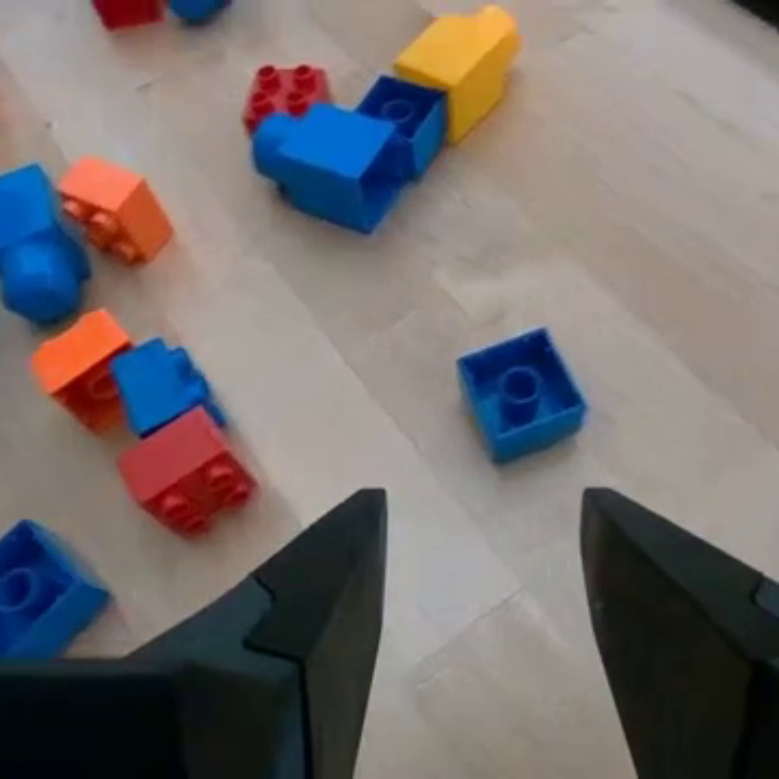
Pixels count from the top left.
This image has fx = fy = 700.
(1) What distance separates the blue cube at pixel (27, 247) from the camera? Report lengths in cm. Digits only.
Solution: 26.3
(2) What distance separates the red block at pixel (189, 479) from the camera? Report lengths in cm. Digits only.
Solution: 21.2
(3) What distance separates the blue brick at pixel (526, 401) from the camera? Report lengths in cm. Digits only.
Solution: 21.9
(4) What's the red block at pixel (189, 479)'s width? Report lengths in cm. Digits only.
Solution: 3.0
